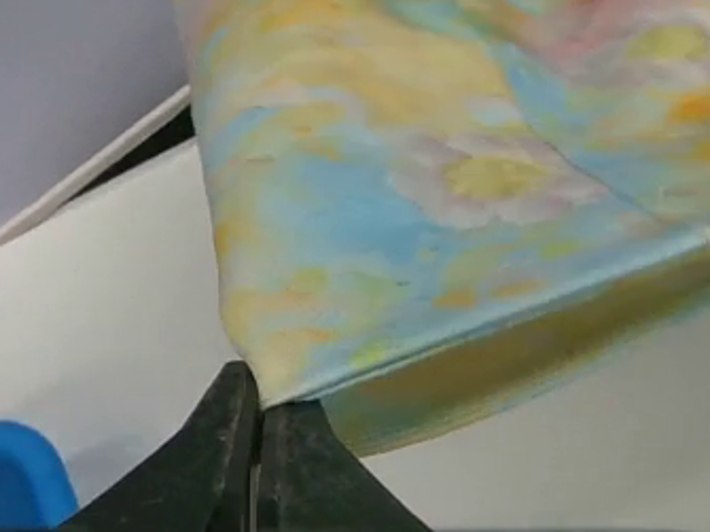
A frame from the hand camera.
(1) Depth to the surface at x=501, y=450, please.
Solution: approx. 48.2cm
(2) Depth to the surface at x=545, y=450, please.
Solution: approx. 47.9cm
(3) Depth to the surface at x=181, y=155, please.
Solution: approx. 59.8cm
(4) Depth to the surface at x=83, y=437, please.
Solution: approx. 52.0cm
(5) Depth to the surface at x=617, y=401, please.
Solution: approx. 48.5cm
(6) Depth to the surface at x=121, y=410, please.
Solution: approx. 52.5cm
